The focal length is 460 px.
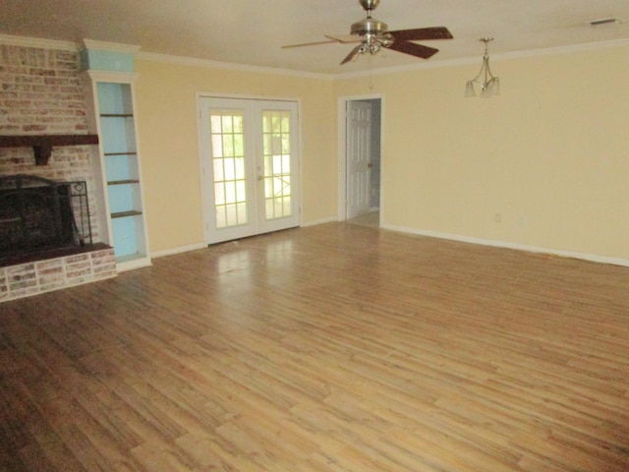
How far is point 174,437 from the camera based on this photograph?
241 centimetres

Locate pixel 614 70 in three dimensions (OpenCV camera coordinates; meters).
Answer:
(3.28, -1.81, 5.03)

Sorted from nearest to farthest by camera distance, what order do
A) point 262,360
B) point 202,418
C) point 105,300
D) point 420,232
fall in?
point 202,418
point 262,360
point 105,300
point 420,232

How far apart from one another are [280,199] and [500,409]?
17.0ft

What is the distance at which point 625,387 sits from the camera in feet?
9.15

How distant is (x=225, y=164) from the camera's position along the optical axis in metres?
6.38

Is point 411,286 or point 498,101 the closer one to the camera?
point 411,286

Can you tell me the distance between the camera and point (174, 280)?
195 inches

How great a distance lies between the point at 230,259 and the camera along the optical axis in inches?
227

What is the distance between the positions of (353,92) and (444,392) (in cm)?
573

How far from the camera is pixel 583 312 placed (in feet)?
13.0

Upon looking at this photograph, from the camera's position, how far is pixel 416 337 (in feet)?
11.6

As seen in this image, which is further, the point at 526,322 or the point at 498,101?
the point at 498,101

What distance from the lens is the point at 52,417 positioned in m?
2.60

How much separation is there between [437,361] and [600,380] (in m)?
0.98

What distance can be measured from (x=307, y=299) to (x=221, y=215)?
2610 millimetres

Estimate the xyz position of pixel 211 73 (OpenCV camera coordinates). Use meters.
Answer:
(-1.35, -2.13, 6.03)

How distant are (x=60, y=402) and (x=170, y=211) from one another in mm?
3422

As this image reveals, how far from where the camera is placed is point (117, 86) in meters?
5.26

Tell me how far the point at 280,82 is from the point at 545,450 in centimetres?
595

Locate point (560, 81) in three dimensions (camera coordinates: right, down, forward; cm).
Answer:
(288, -181, 539)

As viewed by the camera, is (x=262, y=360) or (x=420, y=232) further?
(x=420, y=232)

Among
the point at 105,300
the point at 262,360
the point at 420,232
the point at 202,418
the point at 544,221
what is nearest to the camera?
the point at 202,418
